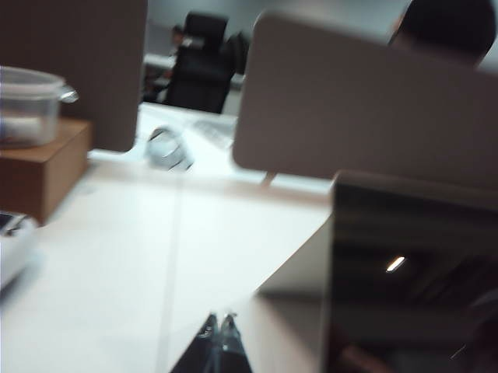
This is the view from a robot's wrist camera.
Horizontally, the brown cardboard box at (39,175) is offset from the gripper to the left.
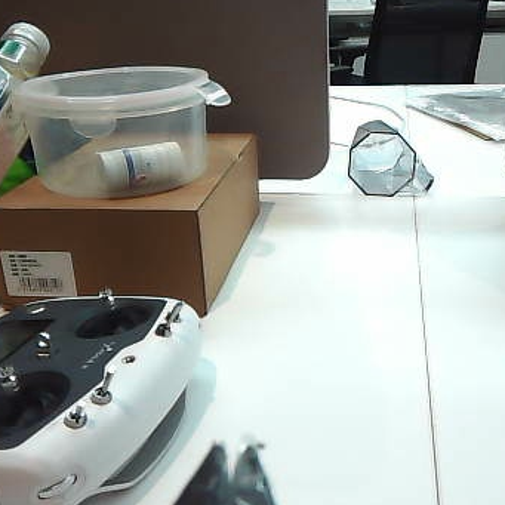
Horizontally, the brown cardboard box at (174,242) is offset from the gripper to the left.
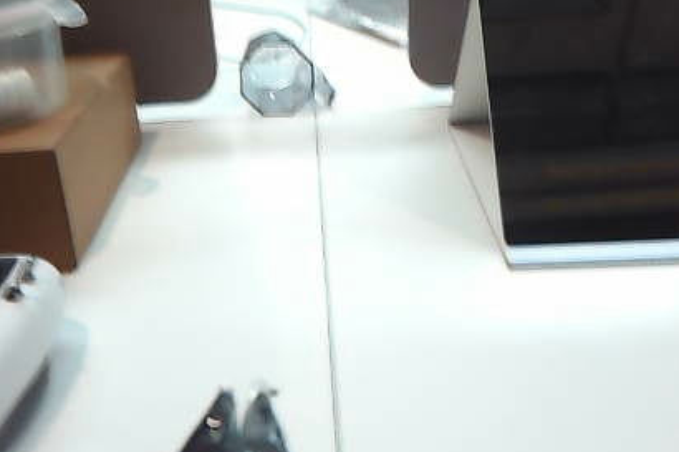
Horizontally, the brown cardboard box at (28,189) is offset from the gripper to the left.
